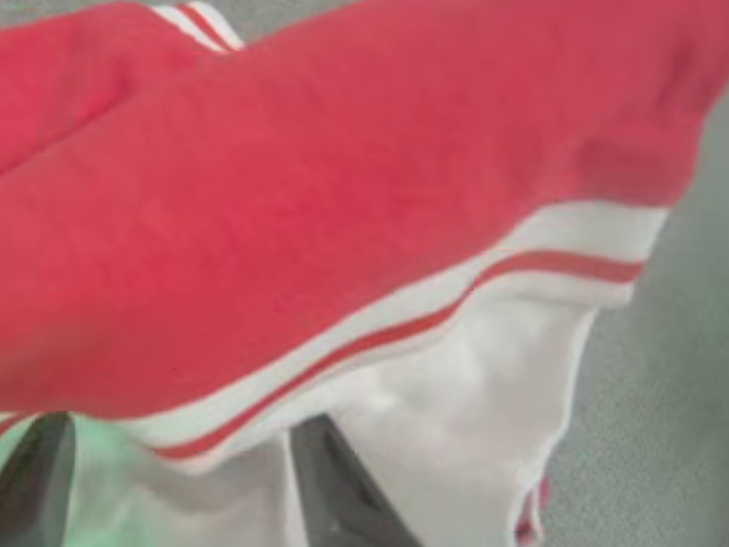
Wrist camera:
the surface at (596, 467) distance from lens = 25 cm
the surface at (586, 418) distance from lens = 25 cm
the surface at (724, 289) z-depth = 32 cm
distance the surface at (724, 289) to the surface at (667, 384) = 6 cm
